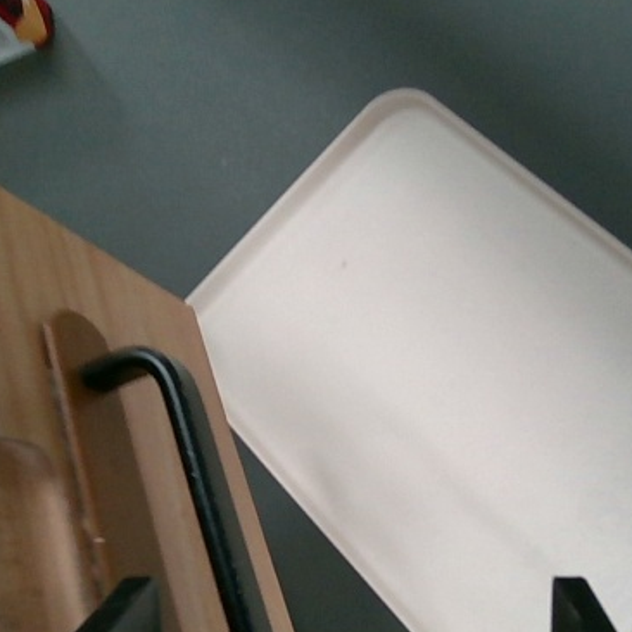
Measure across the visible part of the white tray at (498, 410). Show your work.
Actual span ≈ 27.1 cm
Edges: (340, 550), (630, 251)
Span in the image = √((630 - 340)² + (550 - 251)²) = 417 px
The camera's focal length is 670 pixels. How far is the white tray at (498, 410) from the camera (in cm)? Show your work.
Depth = focal length × actual span / span in the image = 670 × 27.1 / 417 = 43.5 cm
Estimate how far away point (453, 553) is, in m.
0.421
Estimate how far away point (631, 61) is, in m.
0.454
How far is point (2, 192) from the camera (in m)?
0.213
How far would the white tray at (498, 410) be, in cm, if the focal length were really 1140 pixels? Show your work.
Depth = focal length × actual span / span in the image = 1140 × 27.1 / 417 = 74.1 cm
